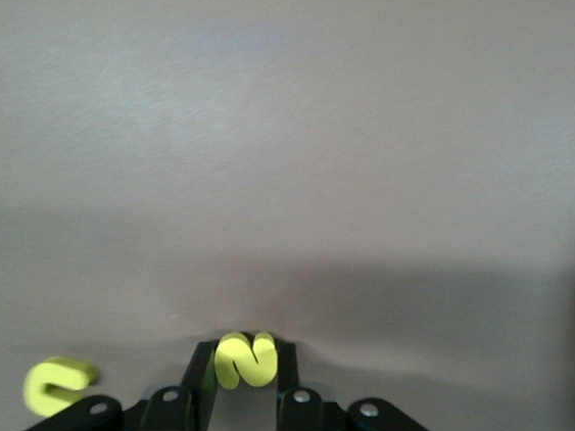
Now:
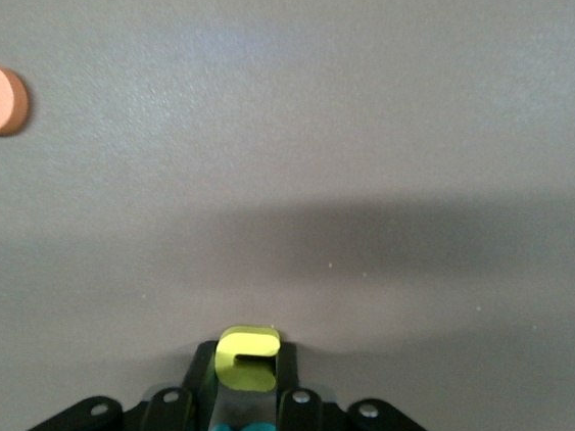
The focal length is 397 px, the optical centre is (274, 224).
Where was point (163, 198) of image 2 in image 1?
[40, 223]
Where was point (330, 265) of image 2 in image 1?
[173, 315]
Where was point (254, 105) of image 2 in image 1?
[134, 160]
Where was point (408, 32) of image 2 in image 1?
[277, 127]
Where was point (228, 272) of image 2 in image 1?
[82, 301]
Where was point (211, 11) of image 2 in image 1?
[114, 73]
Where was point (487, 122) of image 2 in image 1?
[333, 219]
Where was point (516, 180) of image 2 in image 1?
[350, 276]
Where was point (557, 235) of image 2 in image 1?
[378, 334]
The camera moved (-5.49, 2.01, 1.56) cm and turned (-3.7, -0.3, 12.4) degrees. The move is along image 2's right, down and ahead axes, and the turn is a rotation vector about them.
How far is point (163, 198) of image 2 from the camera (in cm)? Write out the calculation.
Same point in image 1: (40, 223)
Lens distortion: small
Corrected for the turn = (40, 223) rotated by (3.7, 0.3, -12.4) degrees = (46, 247)
Disparity in x = 46 − 163 = -117 px
Pixels from centre = 46 − 274 = -228 px
Depth = (focal length × move right − pixels from centre × move ahead) / disparity = (397 × (-5.49) − (-228) × 1.56) / (-117) = (-2179.53 − (-355.68)) / (-117) = -1823.85 / (-117) = 15.6 cm
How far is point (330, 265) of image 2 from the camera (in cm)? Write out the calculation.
Same point in image 1: (173, 315)
Lens distortion: small
Corrected for the turn = (173, 315) rotated by (3.7, 0.3, -12.4) degrees = (195, 307)
Disparity in x = 195 − 330 = -135 px
Pixels from centre = 195 − 274 = -79 px
Depth = (focal length × move right − pixels from centre × move ahead) / disparity = (397 × (-5.49) − (-79) × 1.56) / (-135) = (-2179.53 − (-123.24)) / (-135) = -2056.29 / (-135) = 15.2 cm
